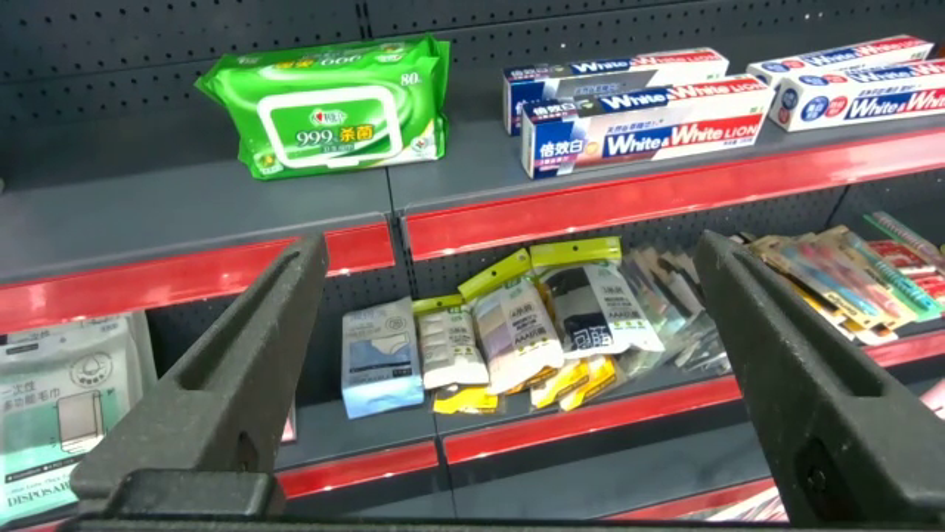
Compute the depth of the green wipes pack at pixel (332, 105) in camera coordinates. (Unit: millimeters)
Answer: 416 mm
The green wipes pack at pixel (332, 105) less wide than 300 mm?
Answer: yes
